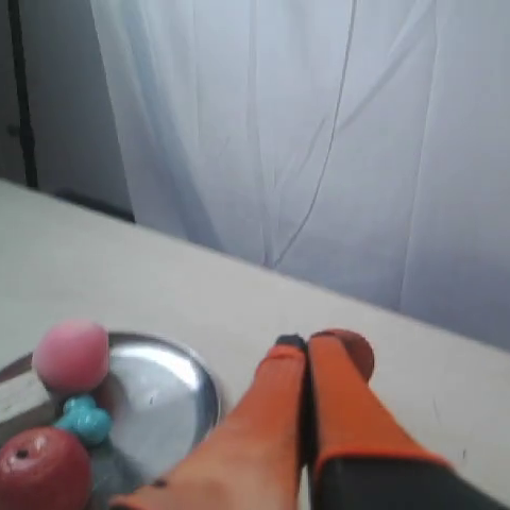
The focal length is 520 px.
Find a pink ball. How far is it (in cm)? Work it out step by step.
Position in the image: (71, 355)
Endpoints: (70, 321), (70, 392)
Size in the image = 392 - 321 = 71 px
Physical size: about 7.2 cm
Depth = focal length * physical size / size in the image = 520 * 7.2 / 71 = 52.7 cm
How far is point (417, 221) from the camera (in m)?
0.823
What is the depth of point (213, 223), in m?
1.057
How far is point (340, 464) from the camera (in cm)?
6.9
